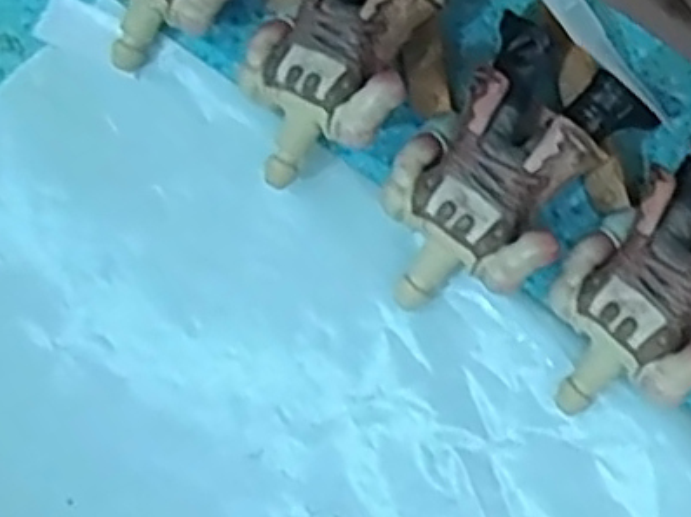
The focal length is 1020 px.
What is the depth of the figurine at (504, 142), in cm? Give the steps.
Opposite edges: (597, 69), (414, 308)
True size ≈ 5.9 cm
Size in the image = √((597 − 414)² + (308 − 69)²) = 301 px
Distance = focal length × true size / size in the image = 1020 × 5.9 / 301 = 20.0 cm
